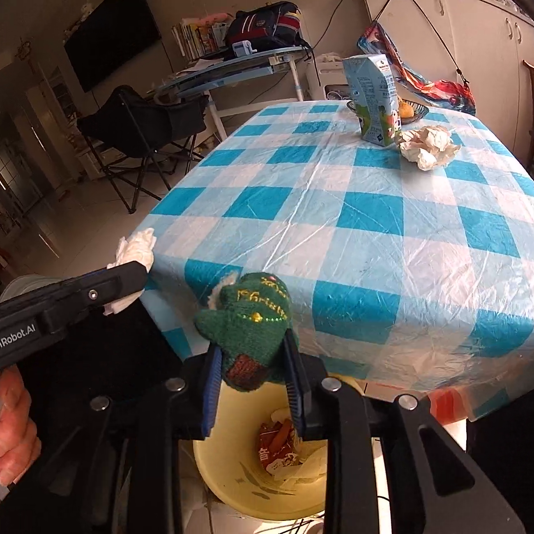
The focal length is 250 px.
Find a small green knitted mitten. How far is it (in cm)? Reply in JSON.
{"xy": [254, 333], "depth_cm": 10.7}
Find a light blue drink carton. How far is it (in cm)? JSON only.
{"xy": [373, 103], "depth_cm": 23.4}
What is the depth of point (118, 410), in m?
0.066
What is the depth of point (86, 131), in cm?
90.1
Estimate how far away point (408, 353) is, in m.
0.155
